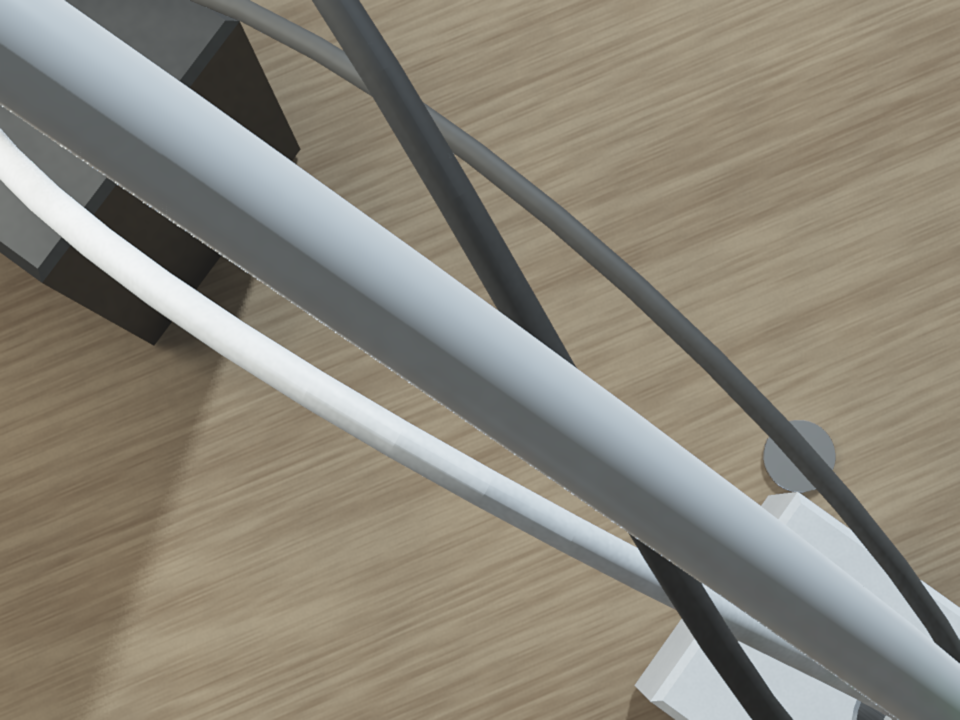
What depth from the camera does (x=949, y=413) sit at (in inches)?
19.10

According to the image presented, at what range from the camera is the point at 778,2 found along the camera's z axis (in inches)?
19.55

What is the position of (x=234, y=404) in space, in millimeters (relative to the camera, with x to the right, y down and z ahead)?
(-69, 12, 486)

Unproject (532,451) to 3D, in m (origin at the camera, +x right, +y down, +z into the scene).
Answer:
(0.005, 0.009, 0.173)

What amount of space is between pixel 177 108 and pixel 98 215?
0.221 m

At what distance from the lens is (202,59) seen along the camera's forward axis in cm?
36.5

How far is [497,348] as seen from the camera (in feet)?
0.546

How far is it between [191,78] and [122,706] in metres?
0.195

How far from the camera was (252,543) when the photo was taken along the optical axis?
0.482 metres

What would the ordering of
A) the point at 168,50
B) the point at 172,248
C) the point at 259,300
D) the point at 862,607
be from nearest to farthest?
1. the point at 862,607
2. the point at 168,50
3. the point at 172,248
4. the point at 259,300

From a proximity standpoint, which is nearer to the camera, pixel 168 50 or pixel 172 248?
pixel 168 50

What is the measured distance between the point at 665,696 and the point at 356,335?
0.286 m

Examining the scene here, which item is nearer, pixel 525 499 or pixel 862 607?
pixel 862 607

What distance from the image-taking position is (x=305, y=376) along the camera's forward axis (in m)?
0.225

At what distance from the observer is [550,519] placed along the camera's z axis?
0.747ft

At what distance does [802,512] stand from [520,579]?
87 mm

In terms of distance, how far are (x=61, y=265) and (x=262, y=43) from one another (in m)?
0.150

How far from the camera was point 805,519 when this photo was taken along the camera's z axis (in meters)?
0.434

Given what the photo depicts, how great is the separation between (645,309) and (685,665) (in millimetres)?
185

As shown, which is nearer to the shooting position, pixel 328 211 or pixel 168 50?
pixel 328 211

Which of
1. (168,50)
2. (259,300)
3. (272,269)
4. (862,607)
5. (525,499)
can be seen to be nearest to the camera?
(272,269)

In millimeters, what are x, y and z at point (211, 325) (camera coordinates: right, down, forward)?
(-36, -5, 230)

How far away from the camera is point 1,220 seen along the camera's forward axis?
36.1 cm
